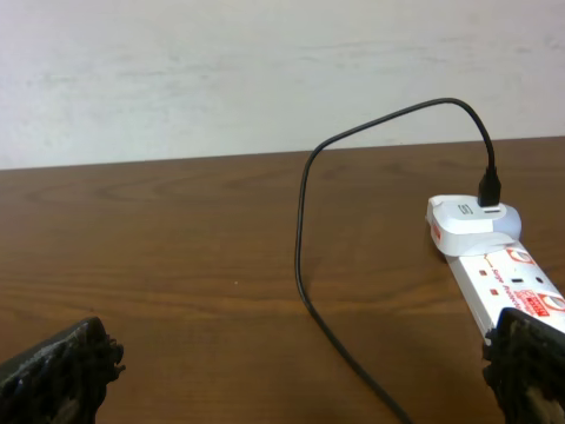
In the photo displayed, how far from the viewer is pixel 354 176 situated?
518 mm

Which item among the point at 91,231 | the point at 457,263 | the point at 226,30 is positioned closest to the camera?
the point at 457,263

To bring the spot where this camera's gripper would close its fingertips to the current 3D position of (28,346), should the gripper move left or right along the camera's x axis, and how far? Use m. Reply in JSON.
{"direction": "left", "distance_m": 0.214}

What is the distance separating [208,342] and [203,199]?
23.9cm

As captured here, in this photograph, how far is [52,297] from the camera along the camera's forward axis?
1.225 feet

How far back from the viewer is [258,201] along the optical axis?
0.49 meters

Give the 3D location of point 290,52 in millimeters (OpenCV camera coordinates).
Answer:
(11, -225, 535)

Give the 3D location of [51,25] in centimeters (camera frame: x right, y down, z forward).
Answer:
(-33.0, -26.7, 54.7)

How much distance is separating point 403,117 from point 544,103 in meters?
0.20

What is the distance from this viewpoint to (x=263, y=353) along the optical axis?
0.29 metres

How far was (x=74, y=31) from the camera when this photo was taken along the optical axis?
1.798 ft

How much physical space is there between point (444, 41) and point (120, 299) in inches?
20.12

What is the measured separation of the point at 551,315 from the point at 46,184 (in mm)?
664

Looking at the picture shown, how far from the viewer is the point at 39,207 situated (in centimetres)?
53.9

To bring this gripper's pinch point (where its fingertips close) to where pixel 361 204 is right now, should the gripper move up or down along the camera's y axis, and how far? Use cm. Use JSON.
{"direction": "up", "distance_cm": 4.4}

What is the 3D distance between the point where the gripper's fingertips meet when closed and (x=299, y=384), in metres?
0.19

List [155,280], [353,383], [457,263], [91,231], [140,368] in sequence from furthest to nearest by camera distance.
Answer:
1. [91,231]
2. [155,280]
3. [457,263]
4. [140,368]
5. [353,383]

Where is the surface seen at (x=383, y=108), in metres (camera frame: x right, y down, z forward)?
(0.150, -0.153, 0.564)

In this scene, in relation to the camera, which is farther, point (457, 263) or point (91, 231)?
point (91, 231)

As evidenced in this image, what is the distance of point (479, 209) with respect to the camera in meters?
0.32

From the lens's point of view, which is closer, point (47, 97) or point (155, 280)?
point (155, 280)

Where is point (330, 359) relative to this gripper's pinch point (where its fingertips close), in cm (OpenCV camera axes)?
(3.3, 7.3, 18.3)

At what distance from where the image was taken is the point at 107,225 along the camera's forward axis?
0.48m

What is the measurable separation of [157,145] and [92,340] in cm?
58.3

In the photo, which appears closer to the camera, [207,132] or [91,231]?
[91,231]

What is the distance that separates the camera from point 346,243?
15.52 inches
